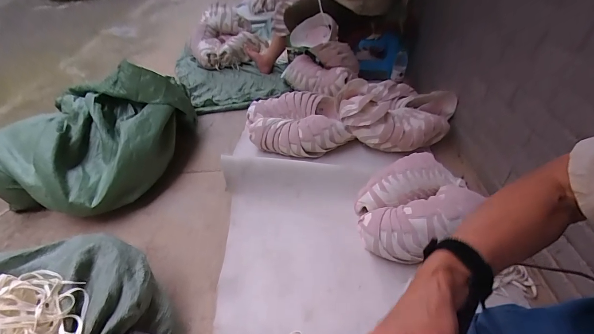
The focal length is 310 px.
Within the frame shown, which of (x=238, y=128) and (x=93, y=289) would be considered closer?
(x=93, y=289)

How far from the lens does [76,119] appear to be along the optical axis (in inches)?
43.12

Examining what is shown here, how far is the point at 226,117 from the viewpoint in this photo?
156.0 centimetres

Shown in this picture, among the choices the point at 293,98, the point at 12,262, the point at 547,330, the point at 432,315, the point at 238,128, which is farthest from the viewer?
the point at 238,128

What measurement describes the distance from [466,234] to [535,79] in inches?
31.90

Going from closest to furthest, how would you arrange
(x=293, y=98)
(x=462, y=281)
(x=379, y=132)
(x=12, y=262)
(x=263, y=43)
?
(x=462, y=281), (x=12, y=262), (x=379, y=132), (x=293, y=98), (x=263, y=43)

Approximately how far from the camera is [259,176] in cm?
104.6

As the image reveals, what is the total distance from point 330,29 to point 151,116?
935 millimetres

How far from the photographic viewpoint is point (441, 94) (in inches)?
48.49

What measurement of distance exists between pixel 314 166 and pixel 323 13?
2.661 feet

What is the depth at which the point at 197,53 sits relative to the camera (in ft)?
6.88

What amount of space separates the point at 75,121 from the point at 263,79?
3.320ft

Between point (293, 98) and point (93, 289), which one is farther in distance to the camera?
point (293, 98)

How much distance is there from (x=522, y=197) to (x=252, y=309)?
66.0 cm

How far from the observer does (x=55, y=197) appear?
3.131 feet

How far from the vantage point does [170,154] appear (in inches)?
47.48

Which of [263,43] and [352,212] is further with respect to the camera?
[263,43]

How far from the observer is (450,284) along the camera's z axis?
0.26 meters

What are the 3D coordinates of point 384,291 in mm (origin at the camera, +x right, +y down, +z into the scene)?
(230, 328, 820)

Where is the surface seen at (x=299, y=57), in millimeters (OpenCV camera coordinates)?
(15, -571, 1623)

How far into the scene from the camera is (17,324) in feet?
1.72

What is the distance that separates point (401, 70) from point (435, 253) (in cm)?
143.1

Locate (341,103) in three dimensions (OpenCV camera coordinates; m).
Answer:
(0.181, -0.260, 1.277)
